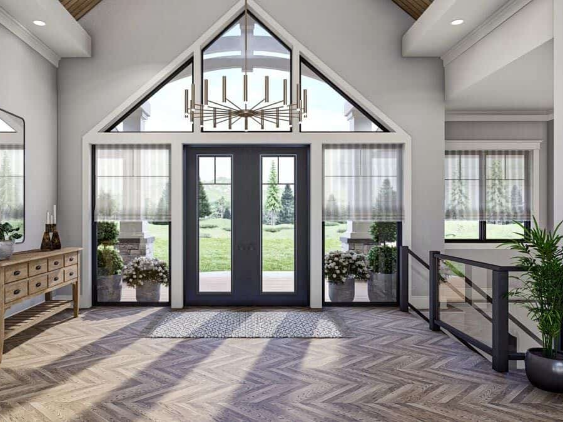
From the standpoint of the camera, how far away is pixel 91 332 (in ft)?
15.9

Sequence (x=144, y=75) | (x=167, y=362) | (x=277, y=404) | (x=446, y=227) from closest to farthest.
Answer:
1. (x=277, y=404)
2. (x=167, y=362)
3. (x=144, y=75)
4. (x=446, y=227)

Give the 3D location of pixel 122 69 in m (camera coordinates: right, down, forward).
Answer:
(-2.13, -1.89, 6.03)

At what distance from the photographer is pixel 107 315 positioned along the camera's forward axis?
18.5 ft

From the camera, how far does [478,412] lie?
317 centimetres

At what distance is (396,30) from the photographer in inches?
249

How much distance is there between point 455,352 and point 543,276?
130 centimetres

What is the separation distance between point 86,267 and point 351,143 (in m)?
3.92

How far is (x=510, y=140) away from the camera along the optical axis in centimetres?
738

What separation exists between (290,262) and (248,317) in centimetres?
113

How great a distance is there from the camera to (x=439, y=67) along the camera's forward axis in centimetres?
638

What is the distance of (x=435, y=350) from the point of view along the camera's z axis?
454cm

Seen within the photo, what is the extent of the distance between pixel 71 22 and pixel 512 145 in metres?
6.50

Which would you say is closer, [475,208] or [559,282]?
[559,282]

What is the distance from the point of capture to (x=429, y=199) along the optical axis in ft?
20.9

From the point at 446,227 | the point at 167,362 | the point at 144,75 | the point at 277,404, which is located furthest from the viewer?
the point at 446,227

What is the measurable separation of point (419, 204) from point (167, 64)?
3844mm

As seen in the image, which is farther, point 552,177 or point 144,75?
point 552,177

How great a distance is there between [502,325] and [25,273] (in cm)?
423

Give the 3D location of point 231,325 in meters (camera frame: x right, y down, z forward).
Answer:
(-0.57, 1.31, 5.26)

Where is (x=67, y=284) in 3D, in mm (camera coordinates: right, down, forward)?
(-2448, 837, 5108)

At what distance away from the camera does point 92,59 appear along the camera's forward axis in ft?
19.7

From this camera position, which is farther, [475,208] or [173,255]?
[475,208]
